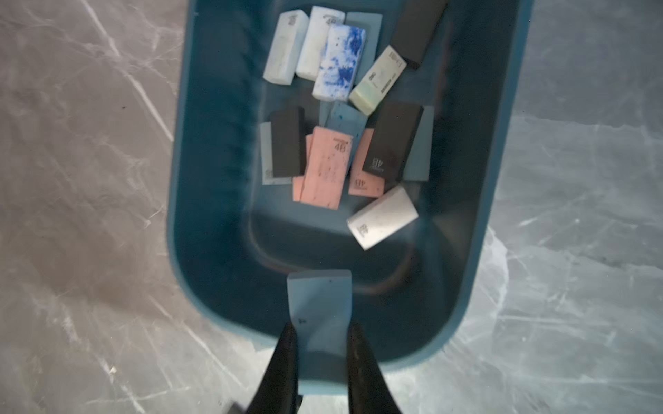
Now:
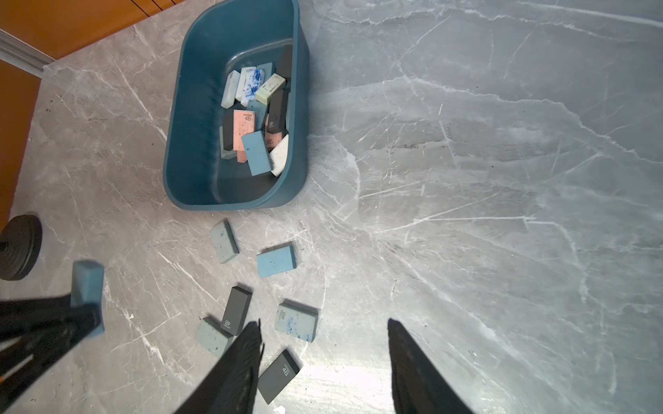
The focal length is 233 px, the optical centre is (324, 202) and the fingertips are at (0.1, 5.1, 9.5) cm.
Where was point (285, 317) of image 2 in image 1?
out of view
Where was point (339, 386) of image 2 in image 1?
out of view
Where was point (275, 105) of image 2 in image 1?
[395, 132]
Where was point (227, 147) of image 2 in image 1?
[280, 175]
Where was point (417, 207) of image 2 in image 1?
[593, 360]
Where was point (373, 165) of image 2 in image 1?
[536, 274]
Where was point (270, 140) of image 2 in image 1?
[362, 184]
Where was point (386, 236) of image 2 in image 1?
[530, 384]
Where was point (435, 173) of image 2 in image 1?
[641, 319]
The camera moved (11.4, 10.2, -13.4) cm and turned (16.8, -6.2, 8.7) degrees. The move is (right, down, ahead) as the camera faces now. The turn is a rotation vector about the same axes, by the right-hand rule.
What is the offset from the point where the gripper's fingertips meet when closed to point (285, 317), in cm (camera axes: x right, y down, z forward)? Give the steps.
In image 1: out of view, so can't triangulate
Depth by eye ≈ 25.0 cm
Right of the camera ≈ -4.1 cm
Down from the camera ≈ 11.5 cm
Offset = (right, down, depth) - fingertips = (-4.1, 11.5, 25.0) - (0.1, 5.1, 9.5) = (-4.2, 6.4, 15.5) cm
Between the fingers? no
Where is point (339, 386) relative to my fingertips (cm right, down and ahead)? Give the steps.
In image 1: out of view, so can't triangulate
Depth by eye ≈ 23.1 cm
Right of the camera ≈ 1.6 cm
Down from the camera ≈ 17.2 cm
Offset = (right, down, depth) - fingertips = (1.6, 17.2, 23.1) - (0.1, 5.1, 9.5) = (1.5, 12.1, 13.6) cm
Between the fingers? no
